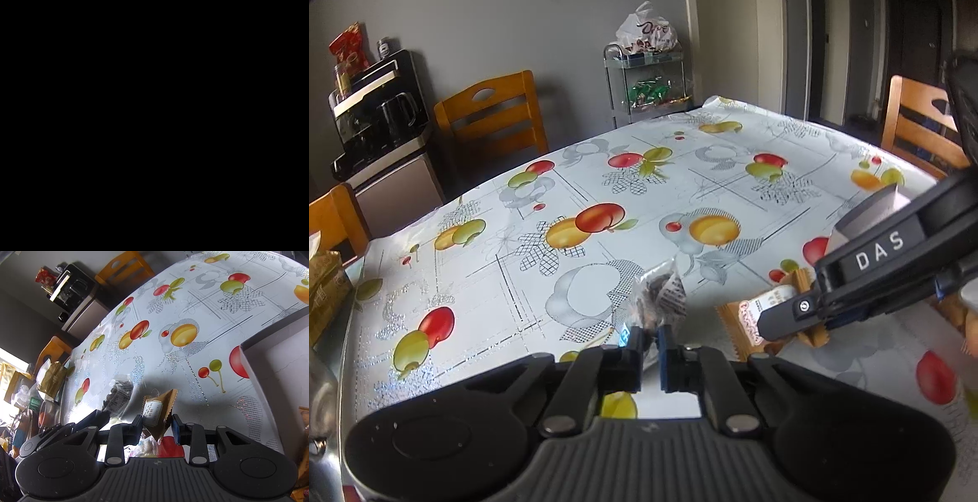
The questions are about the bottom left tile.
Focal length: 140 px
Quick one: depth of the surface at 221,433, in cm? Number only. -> 7.7
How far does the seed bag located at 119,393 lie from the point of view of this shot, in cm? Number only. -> 21.1
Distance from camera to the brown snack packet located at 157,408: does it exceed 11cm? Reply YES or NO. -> YES
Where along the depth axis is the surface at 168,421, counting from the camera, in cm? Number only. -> 13.4
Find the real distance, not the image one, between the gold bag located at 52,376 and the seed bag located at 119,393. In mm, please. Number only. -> 480
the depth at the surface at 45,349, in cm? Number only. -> 59.6
